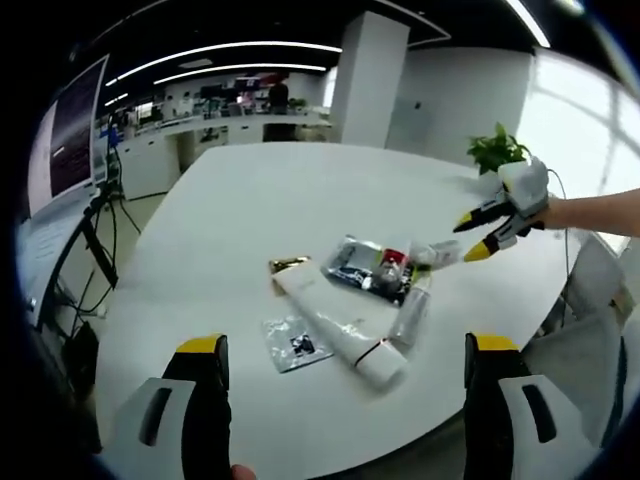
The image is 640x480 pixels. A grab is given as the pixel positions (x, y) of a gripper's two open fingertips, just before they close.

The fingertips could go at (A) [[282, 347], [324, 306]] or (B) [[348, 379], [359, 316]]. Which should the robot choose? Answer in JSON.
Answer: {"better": "B", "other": "finger_hits_object"}

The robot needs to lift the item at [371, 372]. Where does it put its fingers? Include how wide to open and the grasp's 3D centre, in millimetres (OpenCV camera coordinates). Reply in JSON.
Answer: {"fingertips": [[319, 352], [360, 311]], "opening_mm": 73, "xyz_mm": [2, 93, 223]}

